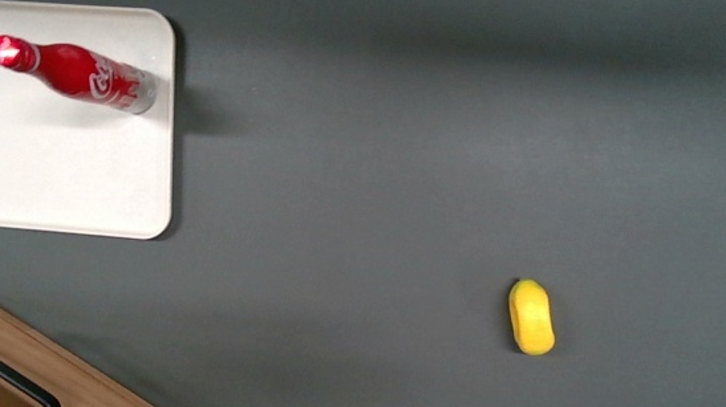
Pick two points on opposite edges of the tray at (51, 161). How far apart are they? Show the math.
Actual size: about 26.6 cm
Edge pixels: (63, 231), (68, 5)
Size in the image = sqrt((68 - 63)^2 + (231 - 5)^2) = 226 px
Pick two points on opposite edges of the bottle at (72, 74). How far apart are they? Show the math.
Actual size: about 4.9 cm
Edge pixels: (64, 95), (82, 48)
Size in the image = sqrt((82 - 64)^2 + (95 - 48)^2) = 50 px
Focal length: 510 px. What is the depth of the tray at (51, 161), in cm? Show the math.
Depth = focal length * actual size / size in the image = 510 * 26.6 / 226 = 60.0 cm
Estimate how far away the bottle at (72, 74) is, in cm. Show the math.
Depth = focal length * actual size / size in the image = 510 * 4.9 / 50 = 50.0 cm
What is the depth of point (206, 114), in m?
0.60
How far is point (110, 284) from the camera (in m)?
0.63
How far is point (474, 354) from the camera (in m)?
0.61
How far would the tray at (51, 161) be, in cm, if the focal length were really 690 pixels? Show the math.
Depth = focal length * actual size / size in the image = 690 * 26.6 / 226 = 81.2 cm
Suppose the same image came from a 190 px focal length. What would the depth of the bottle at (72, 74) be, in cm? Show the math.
Depth = focal length * actual size / size in the image = 190 * 4.9 / 50 = 18.6 cm
